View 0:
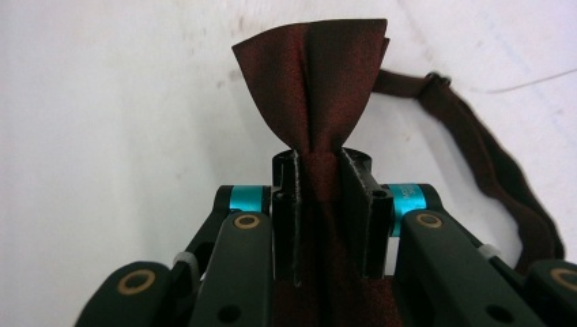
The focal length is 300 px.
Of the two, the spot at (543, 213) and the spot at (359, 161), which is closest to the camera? The spot at (359, 161).
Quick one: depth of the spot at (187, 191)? 0.143 m.
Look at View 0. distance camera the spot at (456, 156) 0.140 m.
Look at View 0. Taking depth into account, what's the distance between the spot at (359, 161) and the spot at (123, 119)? 0.129 m.
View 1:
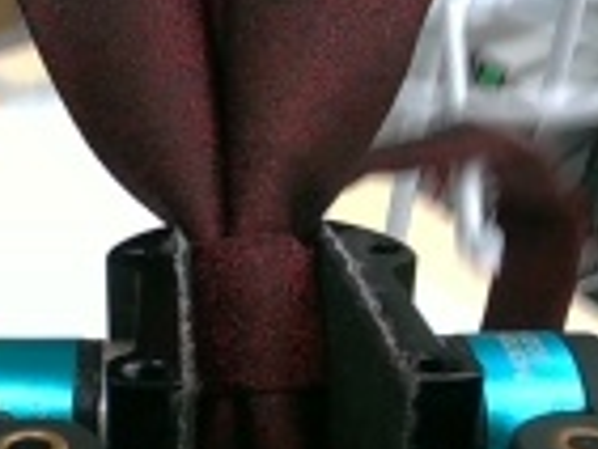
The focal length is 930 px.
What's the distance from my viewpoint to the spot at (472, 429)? 0.082 m.
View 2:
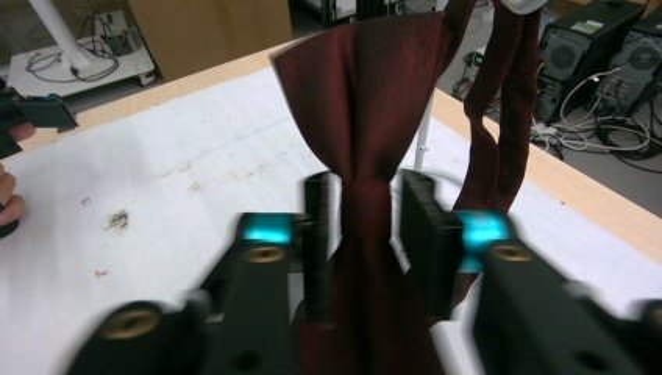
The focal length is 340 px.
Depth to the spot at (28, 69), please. 1.874 m.
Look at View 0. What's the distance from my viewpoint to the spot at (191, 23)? 0.170 m.
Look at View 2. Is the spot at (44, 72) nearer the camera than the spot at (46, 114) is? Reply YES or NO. NO.
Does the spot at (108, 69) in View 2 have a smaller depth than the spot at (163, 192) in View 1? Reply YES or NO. NO.
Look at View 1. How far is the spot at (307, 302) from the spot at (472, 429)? 0.031 m.
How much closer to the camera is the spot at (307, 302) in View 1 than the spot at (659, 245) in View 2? 0.165 m.
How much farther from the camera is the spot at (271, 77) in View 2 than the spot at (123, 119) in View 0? 0.319 m.
